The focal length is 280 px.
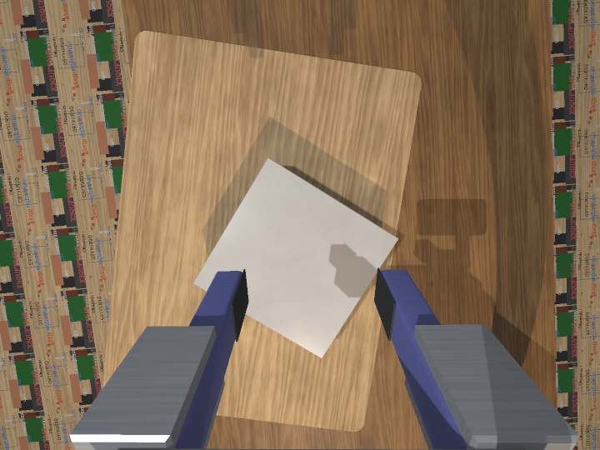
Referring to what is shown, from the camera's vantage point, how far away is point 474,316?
1.257 ft

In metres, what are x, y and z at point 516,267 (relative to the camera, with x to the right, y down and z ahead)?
(0.297, 0.059, 0.379)

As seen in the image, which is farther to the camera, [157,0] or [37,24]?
[37,24]

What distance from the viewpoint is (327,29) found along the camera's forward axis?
1.154ft

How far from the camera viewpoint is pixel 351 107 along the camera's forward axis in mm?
358

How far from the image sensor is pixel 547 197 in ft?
1.221

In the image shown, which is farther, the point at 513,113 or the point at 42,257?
the point at 42,257

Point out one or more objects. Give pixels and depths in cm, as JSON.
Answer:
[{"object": "box", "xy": [298, 257], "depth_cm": 30.6}]

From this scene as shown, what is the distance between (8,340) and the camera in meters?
1.125

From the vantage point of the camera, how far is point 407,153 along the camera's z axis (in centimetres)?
36.3

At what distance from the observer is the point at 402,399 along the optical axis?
39.1 cm

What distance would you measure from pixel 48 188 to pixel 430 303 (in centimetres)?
138.2

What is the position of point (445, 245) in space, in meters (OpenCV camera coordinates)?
(0.198, 0.028, 0.375)

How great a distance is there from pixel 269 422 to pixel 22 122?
139.8 cm

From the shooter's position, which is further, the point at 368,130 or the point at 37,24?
the point at 37,24

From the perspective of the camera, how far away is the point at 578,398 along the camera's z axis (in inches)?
46.49

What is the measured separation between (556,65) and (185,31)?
140.5cm

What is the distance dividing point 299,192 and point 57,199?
123.5cm
